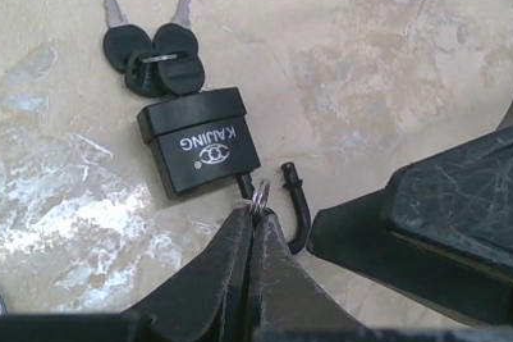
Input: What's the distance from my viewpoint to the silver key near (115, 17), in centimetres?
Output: 28.4 centimeters.
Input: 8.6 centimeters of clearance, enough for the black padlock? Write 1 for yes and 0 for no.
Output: 1
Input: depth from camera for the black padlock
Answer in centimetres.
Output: 25.9 centimeters.
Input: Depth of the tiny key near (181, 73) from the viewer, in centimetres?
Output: 27.3 centimeters.
